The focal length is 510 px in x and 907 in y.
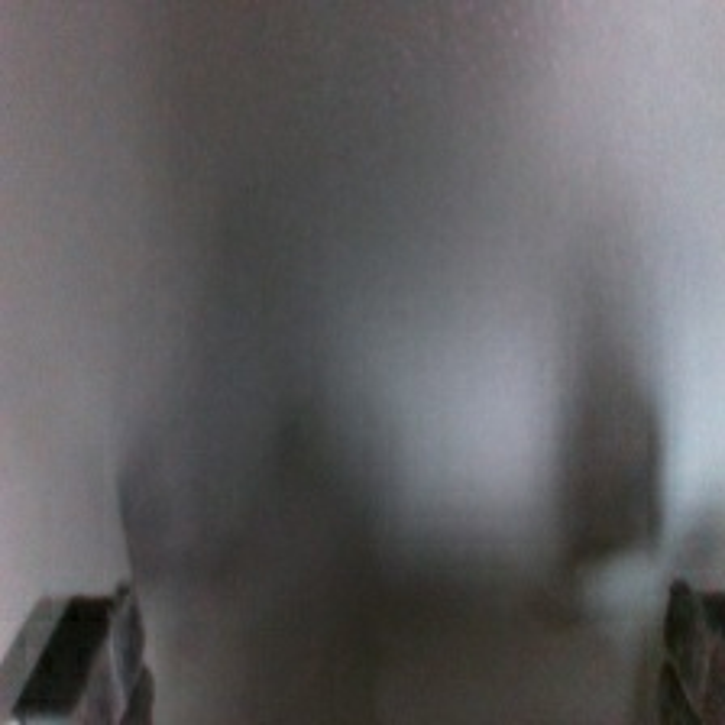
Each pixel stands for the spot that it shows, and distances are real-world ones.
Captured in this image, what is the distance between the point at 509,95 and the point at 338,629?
59 mm

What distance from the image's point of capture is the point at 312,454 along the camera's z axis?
0.09 m

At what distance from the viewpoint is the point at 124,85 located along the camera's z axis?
2.79 inches

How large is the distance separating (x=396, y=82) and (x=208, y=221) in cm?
3.0

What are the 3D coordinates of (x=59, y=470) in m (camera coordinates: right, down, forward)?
(-0.050, 0.010, 0.083)

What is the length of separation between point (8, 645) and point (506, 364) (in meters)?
0.09

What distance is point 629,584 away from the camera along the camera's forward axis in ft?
0.31

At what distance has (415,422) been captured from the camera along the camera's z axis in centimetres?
8.5

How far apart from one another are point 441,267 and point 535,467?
27mm

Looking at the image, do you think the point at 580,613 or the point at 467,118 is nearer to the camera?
the point at 467,118

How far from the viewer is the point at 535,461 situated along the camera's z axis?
8.7cm

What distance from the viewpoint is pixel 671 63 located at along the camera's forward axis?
7.4cm

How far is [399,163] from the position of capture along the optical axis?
75 mm

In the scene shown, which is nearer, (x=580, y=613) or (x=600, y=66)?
(x=600, y=66)

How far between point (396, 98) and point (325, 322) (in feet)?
0.07

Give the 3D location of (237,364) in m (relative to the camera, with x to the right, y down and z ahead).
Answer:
(-0.021, 0.001, 0.081)

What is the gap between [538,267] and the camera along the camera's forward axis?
0.08 metres

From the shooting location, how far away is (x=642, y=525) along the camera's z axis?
9.1 cm

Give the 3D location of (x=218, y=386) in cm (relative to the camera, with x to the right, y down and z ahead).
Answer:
(-2.4, 0.3, 8.1)
